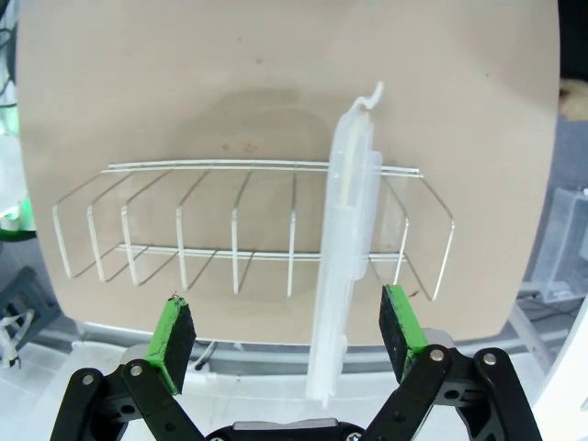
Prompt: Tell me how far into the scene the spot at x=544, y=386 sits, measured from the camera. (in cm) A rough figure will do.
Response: Approx. 43 cm

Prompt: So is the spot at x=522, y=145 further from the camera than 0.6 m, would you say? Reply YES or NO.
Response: NO

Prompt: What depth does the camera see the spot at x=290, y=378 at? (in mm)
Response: Approx. 1654 mm

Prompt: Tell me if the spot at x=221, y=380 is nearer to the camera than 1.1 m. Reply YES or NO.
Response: NO

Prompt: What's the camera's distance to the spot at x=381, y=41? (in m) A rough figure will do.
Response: Approx. 0.25 m

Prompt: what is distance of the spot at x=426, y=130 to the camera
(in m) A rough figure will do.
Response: Approx. 0.27 m

